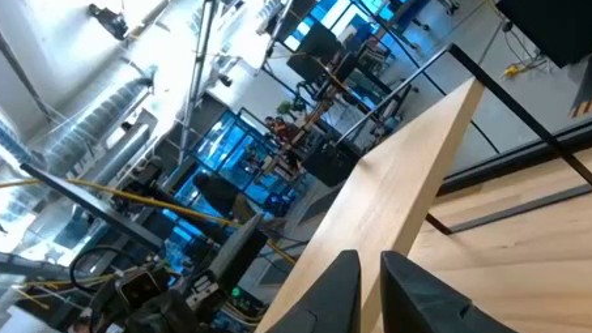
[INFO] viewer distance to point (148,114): 4.911 m
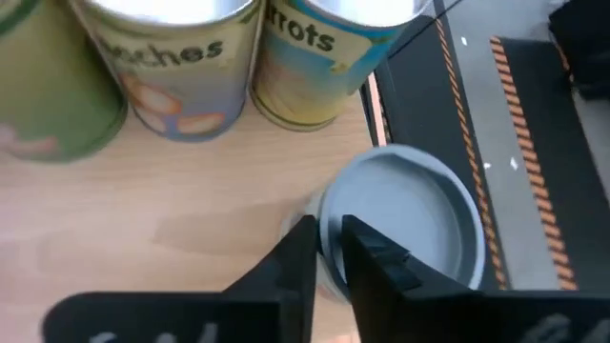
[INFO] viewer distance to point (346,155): 0.212 m
